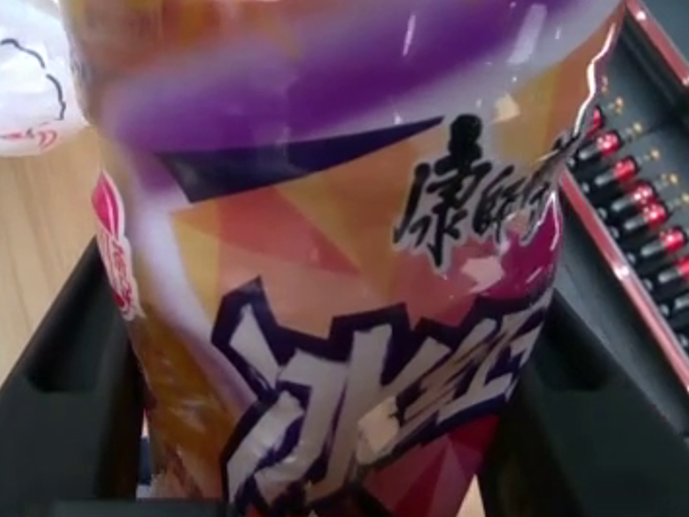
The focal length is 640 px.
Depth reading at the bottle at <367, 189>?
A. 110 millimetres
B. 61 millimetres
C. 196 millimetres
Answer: B.
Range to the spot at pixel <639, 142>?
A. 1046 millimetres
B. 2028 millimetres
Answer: B.
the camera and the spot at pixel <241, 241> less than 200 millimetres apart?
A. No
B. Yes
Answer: B.
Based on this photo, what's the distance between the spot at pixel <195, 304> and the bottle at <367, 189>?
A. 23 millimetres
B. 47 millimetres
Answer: A.
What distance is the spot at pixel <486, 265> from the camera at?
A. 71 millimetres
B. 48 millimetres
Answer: A.
